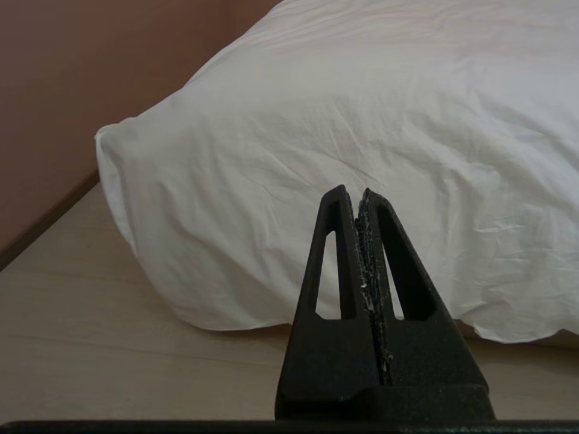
distance from camera to the spot at (53, 217) in inches? Roughly is fine. Digits only. 51
Length of the straight line joining the duvet near (424, 151) and the spot at (84, 140) in inches? Roughly is fine. Digits only. 50
Please identify which of the spot at (97, 263) and the spot at (408, 191) is nearest the camera. spot at (408, 191)
From the camera, how far is the duvet near (424, 151) in inches? Roughly is fine. Digits only. 22
The spot at (323, 35) — depth in inches? Roughly is fine. Digits only. 29
What's the camera's distance to the spot at (84, 140) in inches? Roughly is fine. Digits only. 56
What's the depth to the spot at (29, 390) in inches? Roughly is fine. Digits only. 34
